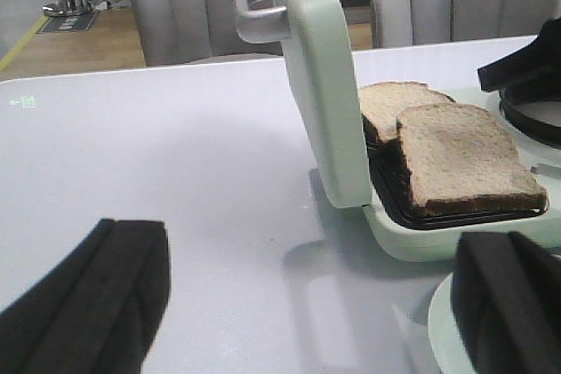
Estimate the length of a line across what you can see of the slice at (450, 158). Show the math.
Physical span ≈ 10.0 cm
Edges: (404, 161), (518, 154)
Span in pixels = √((518 − 404)² + (161 − 154)²) = 114 px
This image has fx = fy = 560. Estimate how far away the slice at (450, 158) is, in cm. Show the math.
Distance from the camera = focal length × physical span ÷ span in pixels = 560 × 10.0 ÷ 114 = 49.1 cm
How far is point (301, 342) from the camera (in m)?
0.41
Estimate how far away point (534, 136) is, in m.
0.56
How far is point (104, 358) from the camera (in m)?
0.07
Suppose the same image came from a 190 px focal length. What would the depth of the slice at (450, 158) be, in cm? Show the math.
Distance from the camera = focal length × physical span ÷ span in pixels = 190 × 10.0 ÷ 114 = 16.7 cm
